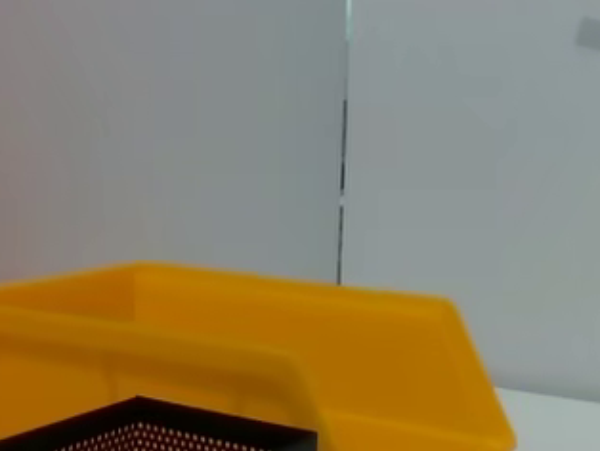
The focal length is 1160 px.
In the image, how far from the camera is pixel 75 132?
0.66m

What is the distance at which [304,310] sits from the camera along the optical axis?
561 mm

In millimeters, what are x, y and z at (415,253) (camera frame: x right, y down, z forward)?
(91, 22, 909)

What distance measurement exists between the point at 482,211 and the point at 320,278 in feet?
0.46

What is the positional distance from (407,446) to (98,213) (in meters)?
0.25

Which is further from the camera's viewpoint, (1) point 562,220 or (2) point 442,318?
(1) point 562,220

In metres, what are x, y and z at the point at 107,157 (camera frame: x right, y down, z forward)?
(-0.111, -0.039, 0.684)

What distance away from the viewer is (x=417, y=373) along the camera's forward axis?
534 mm

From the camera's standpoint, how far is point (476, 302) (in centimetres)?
88.8

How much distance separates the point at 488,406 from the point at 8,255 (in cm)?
26.5

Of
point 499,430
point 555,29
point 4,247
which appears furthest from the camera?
point 555,29

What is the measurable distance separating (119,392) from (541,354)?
481mm

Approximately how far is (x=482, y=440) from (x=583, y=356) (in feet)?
1.17

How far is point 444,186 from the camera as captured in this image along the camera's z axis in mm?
892

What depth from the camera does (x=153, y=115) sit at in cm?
71.9

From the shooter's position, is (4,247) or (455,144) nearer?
(4,247)

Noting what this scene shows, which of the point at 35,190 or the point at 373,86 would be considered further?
the point at 373,86

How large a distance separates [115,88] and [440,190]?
30.4 centimetres

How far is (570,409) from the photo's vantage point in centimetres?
81.1

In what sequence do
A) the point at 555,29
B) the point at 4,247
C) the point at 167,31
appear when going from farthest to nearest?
the point at 555,29
the point at 167,31
the point at 4,247

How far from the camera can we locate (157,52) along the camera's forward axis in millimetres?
716

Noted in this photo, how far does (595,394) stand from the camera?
2.793ft

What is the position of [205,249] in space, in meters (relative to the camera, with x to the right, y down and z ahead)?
(-0.063, 0.016, 0.777)
